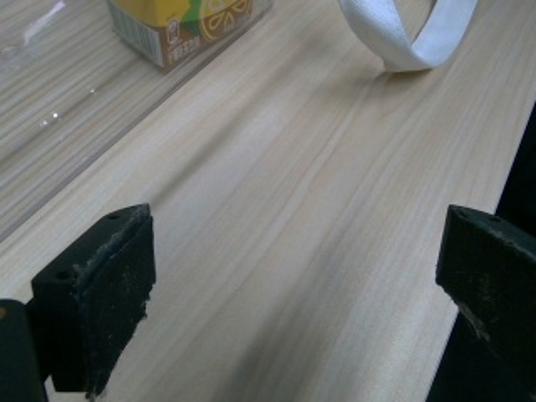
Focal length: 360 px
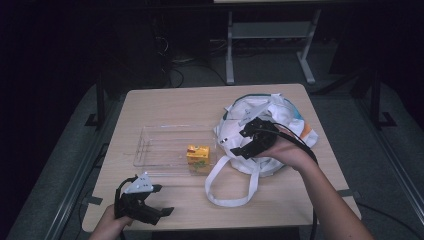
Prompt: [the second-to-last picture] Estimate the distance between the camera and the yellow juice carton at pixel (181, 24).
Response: 179 mm

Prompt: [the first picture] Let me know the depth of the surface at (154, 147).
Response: 169 mm

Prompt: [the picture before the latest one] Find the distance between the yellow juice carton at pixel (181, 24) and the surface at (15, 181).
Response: 106 mm

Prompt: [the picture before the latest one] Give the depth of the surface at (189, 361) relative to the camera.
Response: 133 mm

